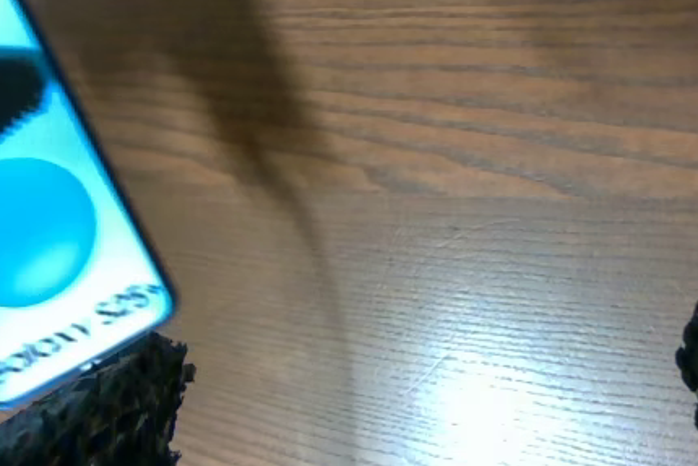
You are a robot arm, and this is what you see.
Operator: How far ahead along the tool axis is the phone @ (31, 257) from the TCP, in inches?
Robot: 3.5in
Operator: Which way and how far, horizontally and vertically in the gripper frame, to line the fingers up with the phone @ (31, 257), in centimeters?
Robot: 13.9cm left and 3.6cm down
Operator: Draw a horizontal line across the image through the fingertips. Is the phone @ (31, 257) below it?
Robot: no
